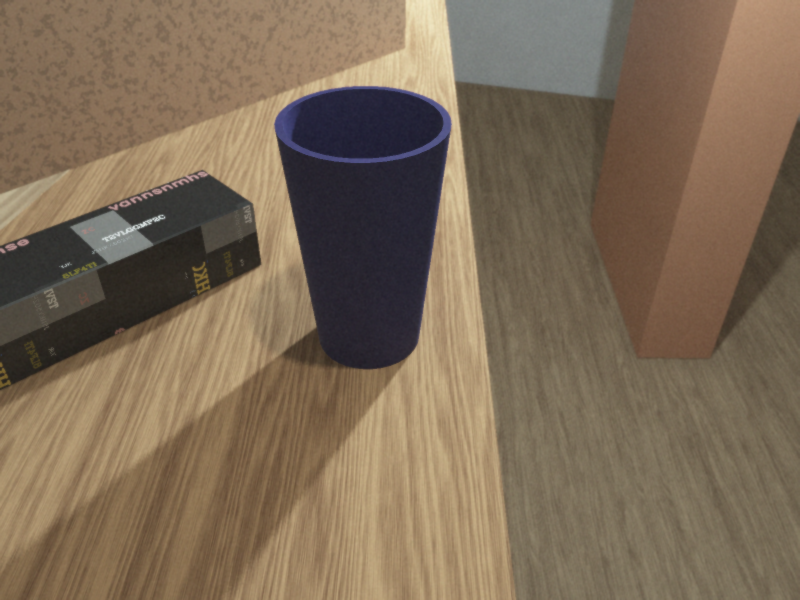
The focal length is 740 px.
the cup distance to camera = 10 inches
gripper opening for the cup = 2 inches
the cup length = 4 inches
